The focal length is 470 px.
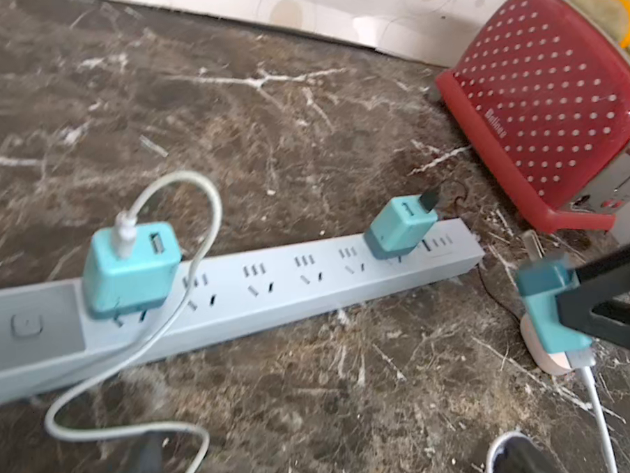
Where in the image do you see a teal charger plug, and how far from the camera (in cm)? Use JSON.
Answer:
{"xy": [548, 317], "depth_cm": 25.6}

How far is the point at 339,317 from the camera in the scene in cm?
37.0

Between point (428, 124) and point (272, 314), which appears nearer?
point (272, 314)

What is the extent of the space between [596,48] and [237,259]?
1.480ft

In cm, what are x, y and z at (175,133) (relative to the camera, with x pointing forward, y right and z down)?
(40.4, -12.1, -8.5)

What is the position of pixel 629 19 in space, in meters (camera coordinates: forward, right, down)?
(0.493, 0.349, -0.225)

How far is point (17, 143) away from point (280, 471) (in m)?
0.272

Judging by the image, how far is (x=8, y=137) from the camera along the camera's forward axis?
33.0 cm

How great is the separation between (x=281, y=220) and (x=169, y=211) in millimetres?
93

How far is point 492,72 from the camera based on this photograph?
0.598 m

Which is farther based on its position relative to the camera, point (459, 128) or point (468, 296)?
point (459, 128)

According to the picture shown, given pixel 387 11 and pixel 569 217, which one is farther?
pixel 387 11

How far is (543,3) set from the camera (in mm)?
540

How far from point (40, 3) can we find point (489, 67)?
0.518 m

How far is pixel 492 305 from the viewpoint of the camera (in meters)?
0.463

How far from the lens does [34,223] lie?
303 millimetres

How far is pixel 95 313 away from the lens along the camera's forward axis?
248 millimetres

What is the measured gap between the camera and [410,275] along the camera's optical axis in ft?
1.282
